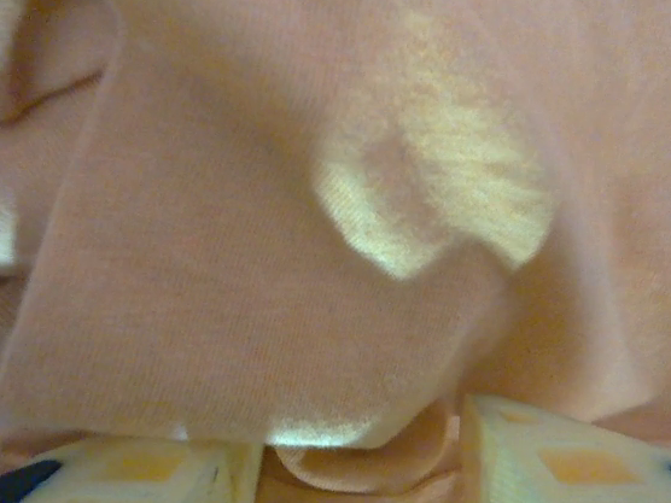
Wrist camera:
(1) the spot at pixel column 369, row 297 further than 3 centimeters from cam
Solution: yes
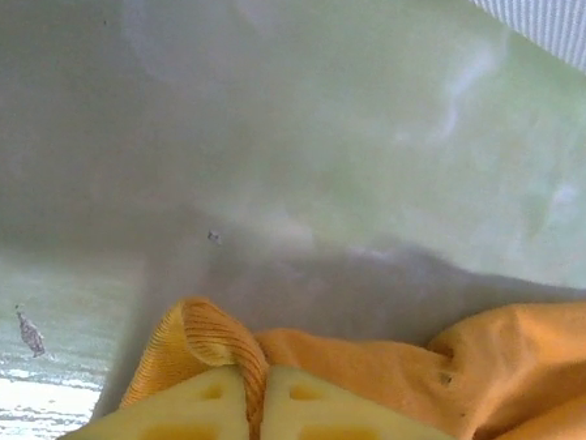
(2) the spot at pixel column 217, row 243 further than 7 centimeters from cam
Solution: yes
